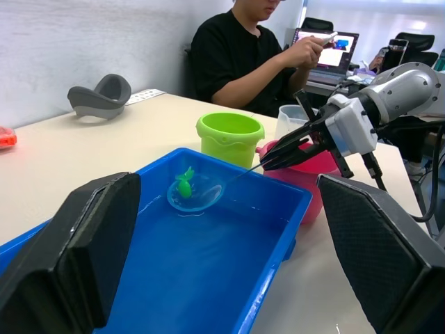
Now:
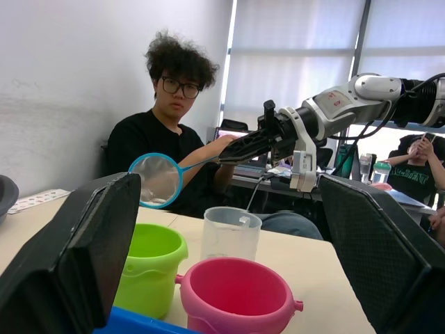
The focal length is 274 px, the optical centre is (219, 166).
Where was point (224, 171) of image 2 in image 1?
[298, 76]
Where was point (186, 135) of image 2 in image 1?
[264, 37]
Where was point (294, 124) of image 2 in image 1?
moved
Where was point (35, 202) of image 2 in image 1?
[140, 99]
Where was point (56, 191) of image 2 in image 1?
[153, 90]
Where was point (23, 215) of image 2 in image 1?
[134, 107]
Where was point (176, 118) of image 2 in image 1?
[256, 19]
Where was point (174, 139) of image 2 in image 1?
[253, 42]
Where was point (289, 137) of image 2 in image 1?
moved
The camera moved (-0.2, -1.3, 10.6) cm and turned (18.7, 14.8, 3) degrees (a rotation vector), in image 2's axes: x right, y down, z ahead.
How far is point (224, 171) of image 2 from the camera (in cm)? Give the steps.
Same point in image 1: (298, 76)
Lens distortion: small
Corrected for the turn = (298, 76) rotated by (-18.7, -14.8, -3) degrees = (220, 169)
Disparity in x = 220 − 224 = -4 px, too small to triangulate
Estimated depth ≈ 115.0 cm
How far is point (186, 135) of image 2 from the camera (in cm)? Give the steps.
Same point in image 1: (264, 37)
Lens distortion: small
Corrected for the turn = (264, 37) rotated by (-18.7, -14.8, -3) degrees = (187, 135)
Disparity in x = 187 − 186 = 1 px, too small to triangulate
Estimated depth ≈ 109.9 cm
